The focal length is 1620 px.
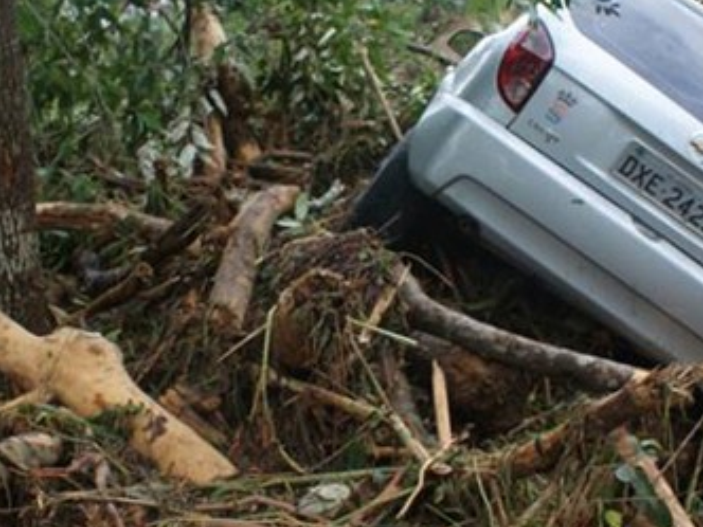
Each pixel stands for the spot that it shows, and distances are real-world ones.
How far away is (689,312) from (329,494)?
6.12 ft

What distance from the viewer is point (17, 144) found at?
561 centimetres

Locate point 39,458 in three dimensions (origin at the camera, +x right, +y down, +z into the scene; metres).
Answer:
(-0.86, 0.53, 4.43)

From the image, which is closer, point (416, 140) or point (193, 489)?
point (193, 489)

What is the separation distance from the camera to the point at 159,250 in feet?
20.5

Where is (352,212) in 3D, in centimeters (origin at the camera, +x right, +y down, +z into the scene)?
(0, -20, 623)

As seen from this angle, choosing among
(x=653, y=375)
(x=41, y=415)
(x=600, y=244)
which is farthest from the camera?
(x=600, y=244)

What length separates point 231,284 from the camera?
5.65m

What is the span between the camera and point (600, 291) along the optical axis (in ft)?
19.4

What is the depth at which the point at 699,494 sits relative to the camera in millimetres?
5696

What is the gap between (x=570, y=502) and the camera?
167 inches

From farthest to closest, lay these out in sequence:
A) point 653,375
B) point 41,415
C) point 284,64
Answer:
point 284,64 > point 41,415 > point 653,375

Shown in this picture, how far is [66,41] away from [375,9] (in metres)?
1.61

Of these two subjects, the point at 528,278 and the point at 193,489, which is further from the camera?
the point at 528,278

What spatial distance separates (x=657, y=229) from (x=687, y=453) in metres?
0.82

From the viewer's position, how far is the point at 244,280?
5698 mm

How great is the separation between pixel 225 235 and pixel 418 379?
3.33ft

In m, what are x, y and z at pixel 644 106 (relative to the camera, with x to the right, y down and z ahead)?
(1.08, -0.57, 5.93)

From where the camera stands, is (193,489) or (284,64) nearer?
(193,489)

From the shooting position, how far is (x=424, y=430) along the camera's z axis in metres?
5.15

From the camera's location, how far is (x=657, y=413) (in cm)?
444

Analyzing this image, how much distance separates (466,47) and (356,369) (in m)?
3.10

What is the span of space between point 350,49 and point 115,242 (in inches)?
63.0
